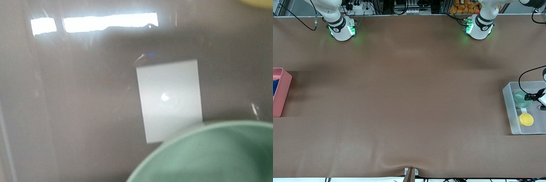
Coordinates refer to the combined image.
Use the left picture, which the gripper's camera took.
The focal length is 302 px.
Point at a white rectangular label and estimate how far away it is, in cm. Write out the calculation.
Position in the image: (168, 101)
Edges: (140, 105), (201, 97)
Size in the image = √((201 − 140)² + (105 − 97)²) = 62 px
Real size ≈ 3.7 cm
Depth = focal length × real size / size in the image = 302 × 3.7 / 62 = 18.0 cm
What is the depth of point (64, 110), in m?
0.185
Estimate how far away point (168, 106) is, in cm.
18.2
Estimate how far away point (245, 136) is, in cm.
18.0
